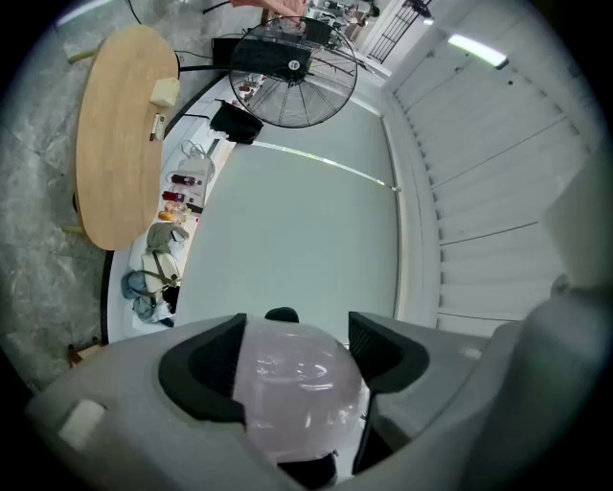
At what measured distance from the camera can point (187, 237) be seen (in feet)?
2.904

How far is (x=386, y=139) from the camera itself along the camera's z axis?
1885mm

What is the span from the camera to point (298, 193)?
125.3 cm

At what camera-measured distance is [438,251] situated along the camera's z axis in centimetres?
121.6

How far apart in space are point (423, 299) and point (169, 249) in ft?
6.988

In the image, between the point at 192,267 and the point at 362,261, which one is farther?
the point at 362,261

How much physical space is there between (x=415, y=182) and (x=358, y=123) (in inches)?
50.68

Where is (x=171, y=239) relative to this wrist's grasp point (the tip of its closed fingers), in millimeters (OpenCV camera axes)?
(-841, -78, 617)

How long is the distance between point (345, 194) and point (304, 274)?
890 mm

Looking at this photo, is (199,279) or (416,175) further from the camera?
(416,175)

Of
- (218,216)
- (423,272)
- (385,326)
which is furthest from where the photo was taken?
(423,272)

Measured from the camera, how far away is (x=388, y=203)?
1.519 metres

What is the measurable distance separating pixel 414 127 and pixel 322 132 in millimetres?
1794

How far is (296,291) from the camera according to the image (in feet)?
3.455

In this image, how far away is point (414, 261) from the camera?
127.2 centimetres

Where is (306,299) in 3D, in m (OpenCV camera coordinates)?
(0.015, 0.430, 1.056)

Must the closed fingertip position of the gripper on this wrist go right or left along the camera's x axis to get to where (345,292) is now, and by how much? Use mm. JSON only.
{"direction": "right", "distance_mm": 336}

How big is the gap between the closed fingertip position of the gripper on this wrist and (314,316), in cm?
106.7

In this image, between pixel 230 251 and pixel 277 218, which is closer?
pixel 230 251

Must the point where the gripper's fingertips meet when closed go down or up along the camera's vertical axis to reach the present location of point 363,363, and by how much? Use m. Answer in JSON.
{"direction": "down", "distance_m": 0.018}

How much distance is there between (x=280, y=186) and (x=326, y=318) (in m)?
1.179

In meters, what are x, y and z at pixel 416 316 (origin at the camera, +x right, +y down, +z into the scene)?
(1.075, 0.709, 1.097)

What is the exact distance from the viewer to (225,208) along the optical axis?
3.477 feet

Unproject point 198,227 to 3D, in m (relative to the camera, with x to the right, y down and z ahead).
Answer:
(-0.808, -0.118, 0.968)

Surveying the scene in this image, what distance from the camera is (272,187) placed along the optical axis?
120.6 cm

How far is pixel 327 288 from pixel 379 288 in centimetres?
54.7

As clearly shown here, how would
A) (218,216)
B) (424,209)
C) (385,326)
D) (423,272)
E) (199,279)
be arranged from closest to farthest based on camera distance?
1. (385,326)
2. (199,279)
3. (218,216)
4. (423,272)
5. (424,209)
